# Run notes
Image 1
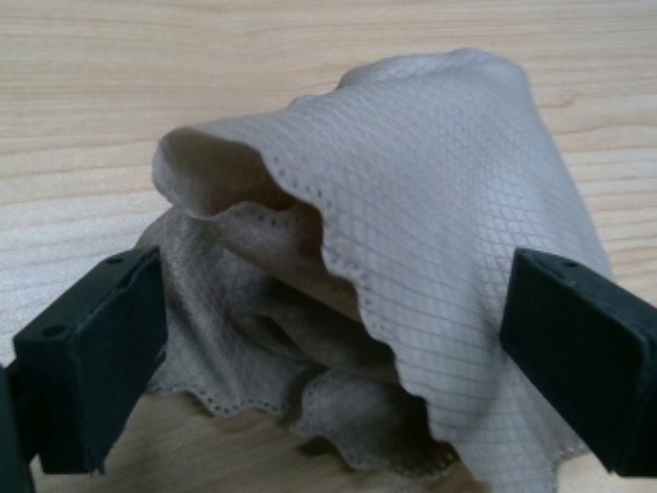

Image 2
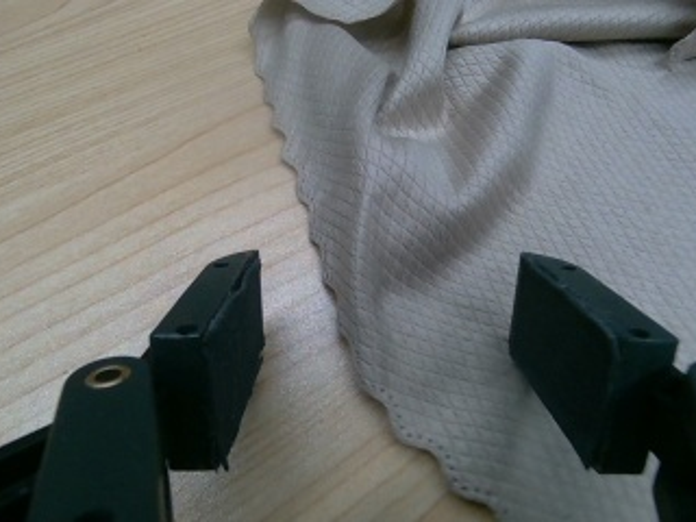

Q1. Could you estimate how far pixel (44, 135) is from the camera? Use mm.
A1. 140

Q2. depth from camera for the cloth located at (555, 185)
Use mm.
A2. 132

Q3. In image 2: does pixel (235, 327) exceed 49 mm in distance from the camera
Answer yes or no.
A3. Yes.

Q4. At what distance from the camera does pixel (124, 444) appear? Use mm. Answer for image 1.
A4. 94

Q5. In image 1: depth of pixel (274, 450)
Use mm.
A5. 102

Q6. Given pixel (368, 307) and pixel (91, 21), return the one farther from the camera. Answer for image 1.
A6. pixel (91, 21)

